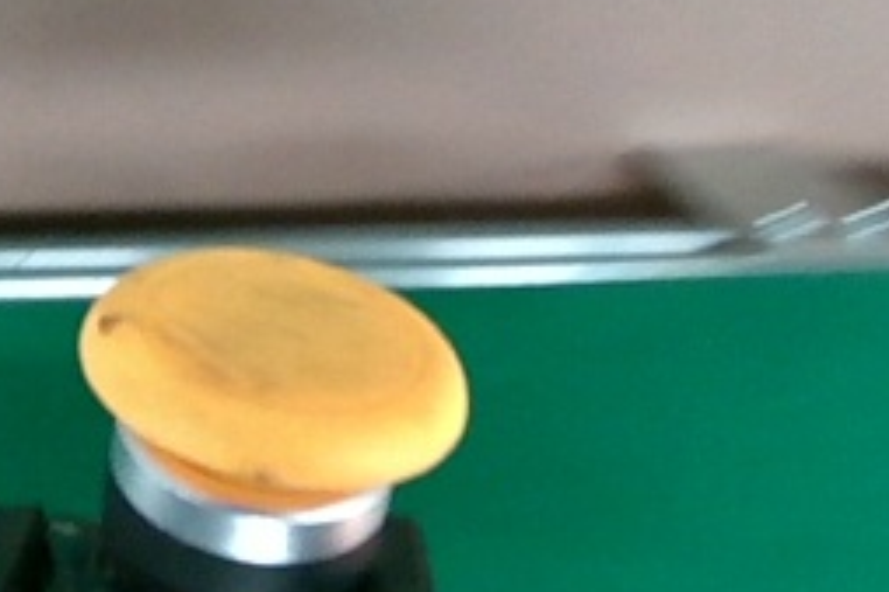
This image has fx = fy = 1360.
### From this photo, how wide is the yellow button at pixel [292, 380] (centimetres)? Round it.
I'd estimate 4 cm.

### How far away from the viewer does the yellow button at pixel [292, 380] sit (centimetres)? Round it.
Estimated at 14 cm.

